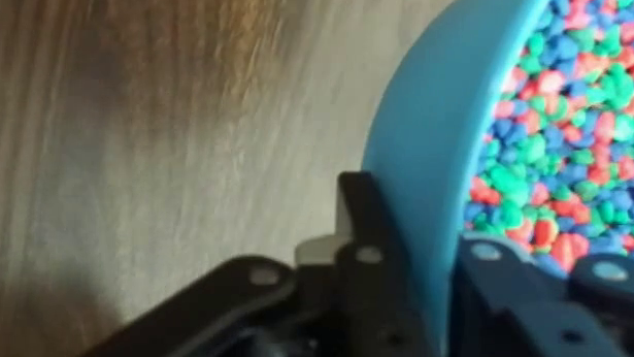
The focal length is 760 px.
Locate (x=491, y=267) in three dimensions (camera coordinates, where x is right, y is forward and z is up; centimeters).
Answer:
(2.8, 12.6, -1.4)

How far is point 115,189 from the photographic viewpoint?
24.7 cm

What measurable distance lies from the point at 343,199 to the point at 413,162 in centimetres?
2.2

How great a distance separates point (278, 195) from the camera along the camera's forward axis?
0.295 m

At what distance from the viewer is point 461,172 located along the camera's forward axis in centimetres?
12.3

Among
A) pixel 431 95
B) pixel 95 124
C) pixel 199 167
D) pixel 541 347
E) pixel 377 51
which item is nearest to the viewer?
pixel 541 347

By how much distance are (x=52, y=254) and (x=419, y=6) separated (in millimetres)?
167

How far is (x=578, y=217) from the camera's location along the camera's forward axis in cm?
21.6

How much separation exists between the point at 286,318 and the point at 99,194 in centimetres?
14.3

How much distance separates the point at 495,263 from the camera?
0.128 metres

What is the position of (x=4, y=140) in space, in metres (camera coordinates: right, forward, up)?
(-0.093, 0.217, 0.011)

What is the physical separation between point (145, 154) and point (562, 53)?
13.2cm

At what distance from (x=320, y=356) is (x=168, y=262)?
0.512 feet

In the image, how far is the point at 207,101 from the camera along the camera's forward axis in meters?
0.256

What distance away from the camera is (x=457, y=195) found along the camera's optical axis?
0.409ft

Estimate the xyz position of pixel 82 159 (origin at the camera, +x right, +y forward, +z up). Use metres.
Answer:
(-0.075, 0.236, 0.006)

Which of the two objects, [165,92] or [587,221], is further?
[165,92]

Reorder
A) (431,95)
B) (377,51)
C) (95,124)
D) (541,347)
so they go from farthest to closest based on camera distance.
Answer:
(377,51) > (95,124) > (431,95) > (541,347)

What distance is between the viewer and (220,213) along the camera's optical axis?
0.279 metres

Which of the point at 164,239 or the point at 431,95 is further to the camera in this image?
the point at 164,239

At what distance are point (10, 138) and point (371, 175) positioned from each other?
11.7 cm

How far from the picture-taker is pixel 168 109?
24.8 cm
